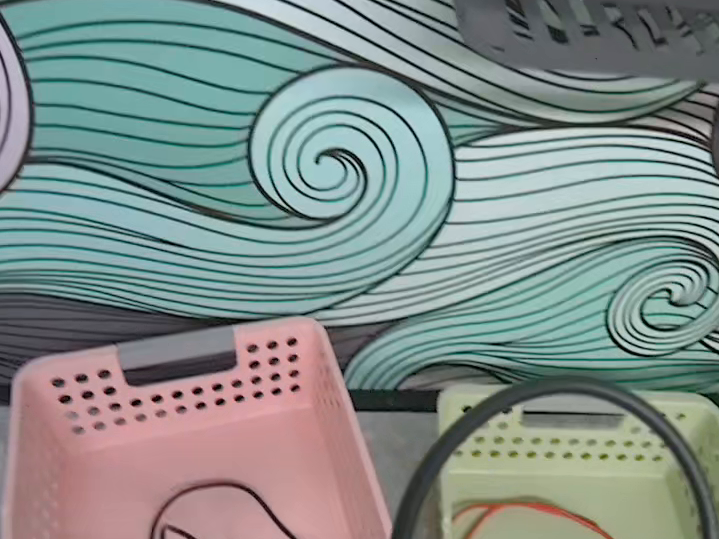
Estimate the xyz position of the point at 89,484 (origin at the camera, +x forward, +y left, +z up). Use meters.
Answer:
(0.491, 0.198, -0.150)

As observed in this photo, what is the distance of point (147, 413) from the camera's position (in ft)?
1.675

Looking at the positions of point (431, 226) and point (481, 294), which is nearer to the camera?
point (431, 226)

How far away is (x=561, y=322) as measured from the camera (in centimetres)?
56.8

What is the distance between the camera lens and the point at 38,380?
0.469 metres

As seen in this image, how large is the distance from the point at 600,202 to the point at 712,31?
0.836ft

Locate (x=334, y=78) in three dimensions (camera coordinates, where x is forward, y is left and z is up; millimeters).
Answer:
(443, 14, 103)

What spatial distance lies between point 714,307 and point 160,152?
45.3cm

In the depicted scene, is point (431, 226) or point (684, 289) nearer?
point (431, 226)

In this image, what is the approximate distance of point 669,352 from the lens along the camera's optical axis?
0.591m

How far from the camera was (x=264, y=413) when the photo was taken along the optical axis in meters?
0.541

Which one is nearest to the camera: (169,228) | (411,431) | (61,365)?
(61,365)

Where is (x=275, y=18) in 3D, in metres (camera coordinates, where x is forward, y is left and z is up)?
(0.421, 0.046, 0.127)

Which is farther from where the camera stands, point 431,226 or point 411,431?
point 411,431

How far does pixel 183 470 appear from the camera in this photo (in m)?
0.502

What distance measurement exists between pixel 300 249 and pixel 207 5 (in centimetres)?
16.3

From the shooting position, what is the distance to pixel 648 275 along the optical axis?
0.540 m

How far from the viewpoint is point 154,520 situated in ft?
1.540

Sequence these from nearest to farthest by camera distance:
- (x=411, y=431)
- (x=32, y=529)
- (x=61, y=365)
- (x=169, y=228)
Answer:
(x=32, y=529) < (x=61, y=365) < (x=169, y=228) < (x=411, y=431)

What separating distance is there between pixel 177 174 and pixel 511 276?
256mm

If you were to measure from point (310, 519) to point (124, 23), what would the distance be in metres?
0.314

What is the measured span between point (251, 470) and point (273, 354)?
0.277 feet

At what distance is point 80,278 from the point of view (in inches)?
20.67
